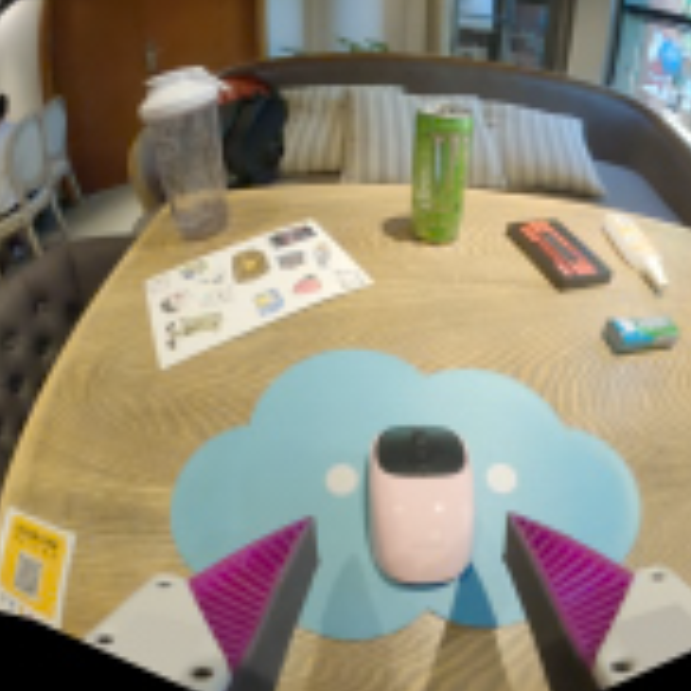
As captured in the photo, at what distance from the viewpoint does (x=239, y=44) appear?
2.257 meters

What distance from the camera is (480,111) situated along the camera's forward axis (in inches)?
45.26

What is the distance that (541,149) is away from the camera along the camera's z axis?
1.030 metres

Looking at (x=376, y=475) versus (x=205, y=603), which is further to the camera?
(x=376, y=475)

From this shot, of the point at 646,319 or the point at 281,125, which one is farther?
the point at 281,125

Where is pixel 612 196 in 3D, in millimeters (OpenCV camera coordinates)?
(780, -463, 991)

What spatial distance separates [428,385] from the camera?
30.7 cm

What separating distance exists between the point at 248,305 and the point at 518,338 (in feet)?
0.816

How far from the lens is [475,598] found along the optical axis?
0.643ft

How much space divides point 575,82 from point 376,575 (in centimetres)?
164.1

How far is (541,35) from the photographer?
1867 millimetres

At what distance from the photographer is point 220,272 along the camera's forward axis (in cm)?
43.1

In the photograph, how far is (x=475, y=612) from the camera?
0.622 feet

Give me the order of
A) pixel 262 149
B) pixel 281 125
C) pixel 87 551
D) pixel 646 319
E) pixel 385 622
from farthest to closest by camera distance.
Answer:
pixel 281 125 > pixel 262 149 > pixel 646 319 > pixel 87 551 > pixel 385 622

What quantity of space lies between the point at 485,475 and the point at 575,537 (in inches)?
2.94

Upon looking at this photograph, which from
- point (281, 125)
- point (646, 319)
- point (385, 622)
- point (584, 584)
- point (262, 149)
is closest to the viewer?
point (584, 584)

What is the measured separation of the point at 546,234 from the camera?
43.6 cm

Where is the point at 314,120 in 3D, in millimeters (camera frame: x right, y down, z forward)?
(-120, -730, 1205)

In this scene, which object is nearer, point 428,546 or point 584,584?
point 584,584

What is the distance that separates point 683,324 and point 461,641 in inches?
15.65

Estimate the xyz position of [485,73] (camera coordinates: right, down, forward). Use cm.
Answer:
(45.4, -97.4, 116.7)

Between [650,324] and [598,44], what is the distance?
2.333 metres

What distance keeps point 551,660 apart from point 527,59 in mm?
2965
